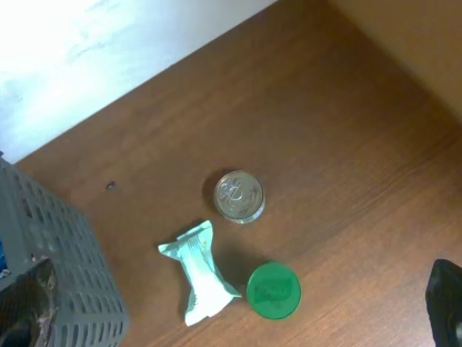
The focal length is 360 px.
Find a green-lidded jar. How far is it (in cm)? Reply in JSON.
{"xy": [274, 284], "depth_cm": 43.6}
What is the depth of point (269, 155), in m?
0.591
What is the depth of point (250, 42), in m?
0.686
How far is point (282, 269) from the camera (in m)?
0.441
